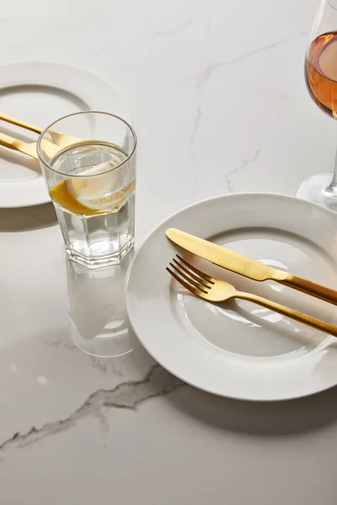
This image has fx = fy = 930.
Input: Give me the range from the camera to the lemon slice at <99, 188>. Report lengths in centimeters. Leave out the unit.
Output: 77.8
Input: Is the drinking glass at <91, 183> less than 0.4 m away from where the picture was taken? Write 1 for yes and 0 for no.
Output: 0
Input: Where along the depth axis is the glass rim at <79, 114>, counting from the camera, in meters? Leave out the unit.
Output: 0.834
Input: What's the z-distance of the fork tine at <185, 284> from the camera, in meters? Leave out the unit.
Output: 0.776
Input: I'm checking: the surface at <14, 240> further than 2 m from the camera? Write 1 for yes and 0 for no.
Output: 0
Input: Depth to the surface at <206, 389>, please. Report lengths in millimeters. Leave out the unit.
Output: 699
